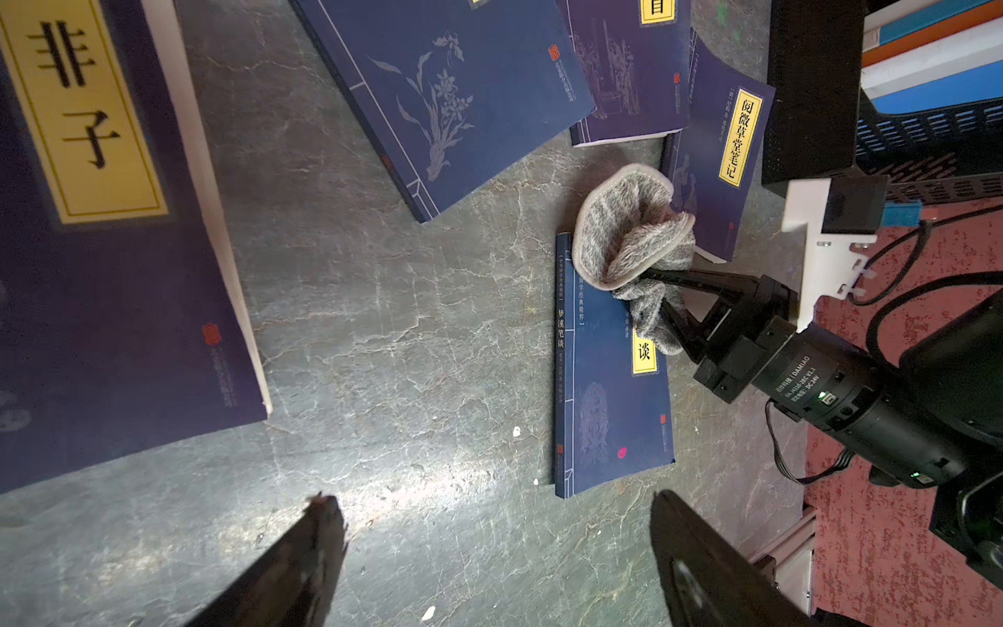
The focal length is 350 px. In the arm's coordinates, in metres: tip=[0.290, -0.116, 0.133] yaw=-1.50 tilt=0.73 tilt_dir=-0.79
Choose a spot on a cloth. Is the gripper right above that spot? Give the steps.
Cloth: at (632, 236)
Going straight down, the gripper lands at: (373, 404)
Gap right in the picture ≈ 0.171 m
Gap up in the picture ≈ 0.098 m
Picture right, in the arm's axes = (cos(yaw), sin(yaw)) = (cos(-1.50), sin(-1.50)) = (0.071, -0.997)
Picture up, in the arm's axes = (-sin(yaw), cos(yaw)) = (0.997, 0.071)
Move = gap right · picture right + gap up · picture up = 0.171 · (0.071, -0.997) + 0.098 · (0.997, 0.071) = (0.110, -0.164) m
New position = tip + move = (0.290, -0.116) + (0.110, -0.164) = (0.400, -0.280) m
Length of the move = √(0.110² + (-0.164)²) = 0.197 m
Lined up (within 0.02 m)? 0.197 ≥ 0.02, so no
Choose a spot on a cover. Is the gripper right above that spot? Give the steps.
Cover: at (127, 371)
Going straight down, the gripper lands at: (373, 404)
Gap right in the picture ≈ -0.091 m
Gap up in the picture ≈ 0.032 m
Picture right, in the arm's axes = (cos(yaw), sin(yaw)) = (cos(-1.50), sin(-1.50)) = (0.071, -0.997)
Picture up, in the arm's axes = (-sin(yaw), cos(yaw)) = (0.997, 0.071)
Move = gap right · picture right + gap up · picture up = -0.091 · (0.071, -0.997) + 0.032 · (0.997, 0.071) = (0.025, 0.093) m
New position = tip + move = (0.290, -0.116) + (0.025, 0.093) = (0.315, -0.023) m
Length of the move = √(0.025² + 0.093²) = 0.096 m
Lined up (within 0.02 m)? 0.096 ≥ 0.02, so no
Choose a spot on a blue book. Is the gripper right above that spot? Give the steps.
Blue book: at (628, 37)
Going straight down, the gripper lands at: (373, 404)
Gap right in the picture ≈ 0.198 m
Gap up in the picture ≈ 0.254 m
Picture right, in the arm's axes = (cos(yaw), sin(yaw)) = (cos(-1.50), sin(-1.50)) = (0.071, -0.997)
Picture up, in the arm's axes = (-sin(yaw), cos(yaw)) = (0.997, 0.071)
Move = gap right · picture right + gap up · picture up = 0.198 · (0.071, -0.997) + 0.254 · (0.997, 0.071) = (0.267, -0.179) m
New position = tip + move = (0.290, -0.116) + (0.267, -0.179) = (0.557, -0.295) m
Length of the move = √(0.267² + (-0.179)²) = 0.321 m
Lined up (within 0.02 m)? 0.321 ≥ 0.02, so no
